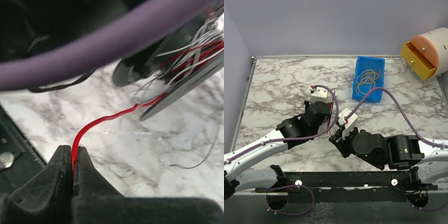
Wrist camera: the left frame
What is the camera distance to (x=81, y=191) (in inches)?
3.14

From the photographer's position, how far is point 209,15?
0.308 meters

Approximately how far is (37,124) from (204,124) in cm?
30.2

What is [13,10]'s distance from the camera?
0.358ft

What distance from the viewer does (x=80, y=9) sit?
9.8cm

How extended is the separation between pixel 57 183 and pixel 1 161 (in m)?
0.395

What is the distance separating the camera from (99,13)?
0.100 metres

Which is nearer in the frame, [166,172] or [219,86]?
[166,172]

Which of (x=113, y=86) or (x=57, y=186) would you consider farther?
(x=113, y=86)

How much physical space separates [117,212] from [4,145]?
46.4cm

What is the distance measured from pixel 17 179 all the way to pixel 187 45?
13.48 inches

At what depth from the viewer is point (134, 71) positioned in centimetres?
22.4

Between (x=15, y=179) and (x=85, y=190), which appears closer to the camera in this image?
(x=85, y=190)

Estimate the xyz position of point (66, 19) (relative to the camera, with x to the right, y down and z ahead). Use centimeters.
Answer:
(-1.9, -3.8, 10.4)

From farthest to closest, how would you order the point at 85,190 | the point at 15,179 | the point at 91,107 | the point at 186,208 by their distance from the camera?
the point at 91,107, the point at 15,179, the point at 85,190, the point at 186,208

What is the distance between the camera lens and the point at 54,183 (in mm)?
88

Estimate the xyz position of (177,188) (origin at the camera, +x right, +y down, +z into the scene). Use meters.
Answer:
(0.106, 0.126, 0.426)

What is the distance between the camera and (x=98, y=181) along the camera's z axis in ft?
0.301

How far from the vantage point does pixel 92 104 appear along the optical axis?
1.579 feet

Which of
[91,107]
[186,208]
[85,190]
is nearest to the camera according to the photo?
[186,208]

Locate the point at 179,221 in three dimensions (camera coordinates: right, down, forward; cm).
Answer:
(0.8, 1.4, 3.3)

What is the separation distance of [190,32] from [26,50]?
22.9 centimetres

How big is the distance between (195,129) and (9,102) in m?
0.353
